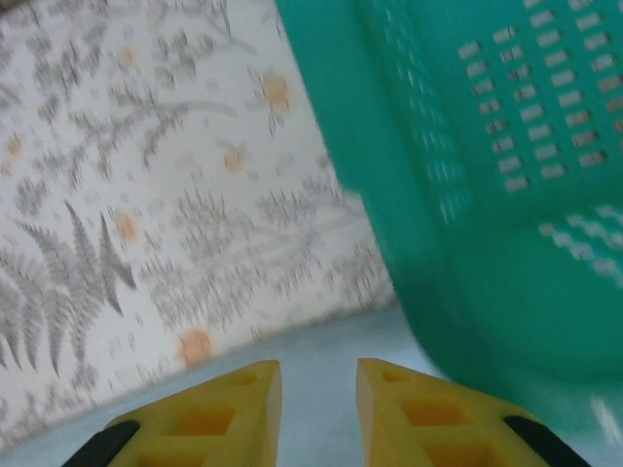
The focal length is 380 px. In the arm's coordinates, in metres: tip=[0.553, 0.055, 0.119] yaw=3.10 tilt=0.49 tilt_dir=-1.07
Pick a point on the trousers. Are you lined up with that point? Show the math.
Trousers: pixel (320, 341)
Going straight down, the gripper lands at: (369, 299)
Error right in the picture ≈ -0.026 m
Error up in the picture ≈ -0.023 m
Picture right, in the arm's axes = (cos(yaw), sin(yaw)) = (cos(3.10), sin(3.10)) = (-0.999, 0.042)
Picture up, in the arm's axes = (-sin(yaw), cos(yaw)) = (-0.042, -0.999)
Move = error right * picture right + error up * picture up = -0.026 * (-0.999, 0.042) + (-0.023) * (-0.042, -0.999) = (0.027, 0.022) m
New position = tip + move = (0.553, 0.055) + (0.027, 0.022) = (0.580, 0.077) m
Distance to move = sqrt(0.027^2 + 0.022^2) = 0.035 m
Lined up (within 0.02 m)? 0.035 >= 0.02, so no
